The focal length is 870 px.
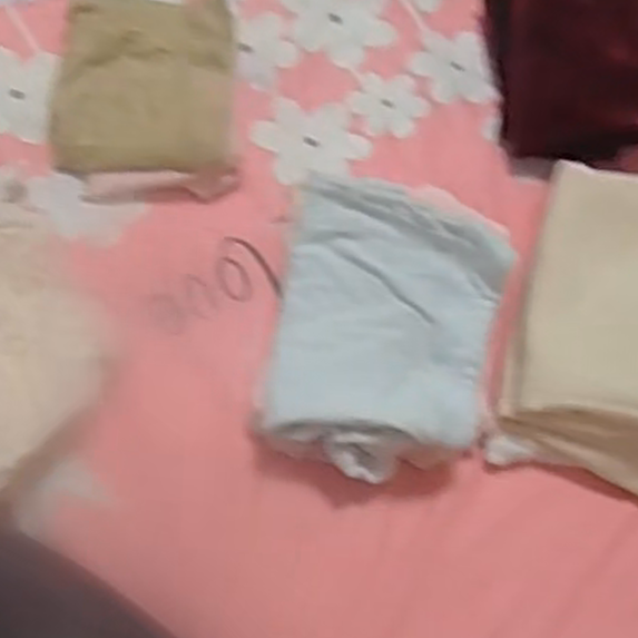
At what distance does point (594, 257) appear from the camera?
0.581m

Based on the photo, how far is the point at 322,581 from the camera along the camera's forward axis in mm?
535

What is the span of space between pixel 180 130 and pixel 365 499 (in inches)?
10.24

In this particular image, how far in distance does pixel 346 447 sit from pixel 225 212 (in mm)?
180

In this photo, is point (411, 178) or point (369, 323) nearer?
point (369, 323)

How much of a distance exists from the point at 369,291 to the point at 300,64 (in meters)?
0.190

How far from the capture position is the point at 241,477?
20.75 inches

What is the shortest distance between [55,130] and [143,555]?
284 millimetres

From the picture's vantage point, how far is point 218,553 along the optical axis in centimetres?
51.5

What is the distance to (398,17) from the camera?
2.213ft

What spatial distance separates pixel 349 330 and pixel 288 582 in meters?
0.158

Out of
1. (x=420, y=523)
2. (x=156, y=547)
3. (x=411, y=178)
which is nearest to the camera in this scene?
(x=156, y=547)

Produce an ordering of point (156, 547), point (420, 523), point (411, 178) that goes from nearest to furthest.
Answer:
point (156, 547) < point (420, 523) < point (411, 178)

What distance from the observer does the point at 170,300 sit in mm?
549

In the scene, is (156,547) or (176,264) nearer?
(156,547)

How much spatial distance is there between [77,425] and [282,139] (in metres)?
0.244

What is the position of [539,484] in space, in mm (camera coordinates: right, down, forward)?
(131, 104, 566)

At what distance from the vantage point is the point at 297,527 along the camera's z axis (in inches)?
21.09

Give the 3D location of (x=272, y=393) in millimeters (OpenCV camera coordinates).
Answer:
(-29, 45, 514)

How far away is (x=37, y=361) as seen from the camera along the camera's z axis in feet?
1.582

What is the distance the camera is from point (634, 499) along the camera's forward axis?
1.846 feet

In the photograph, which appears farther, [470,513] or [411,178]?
[411,178]

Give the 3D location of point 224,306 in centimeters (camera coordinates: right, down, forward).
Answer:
(-6.2, -0.7, 55.9)
